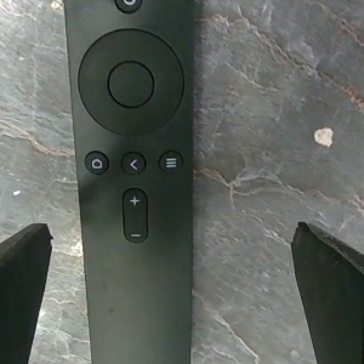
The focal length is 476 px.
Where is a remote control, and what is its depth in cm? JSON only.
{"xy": [131, 126], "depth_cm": 14.8}
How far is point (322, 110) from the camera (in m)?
0.160
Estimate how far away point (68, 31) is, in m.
0.139
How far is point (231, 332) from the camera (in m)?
0.191
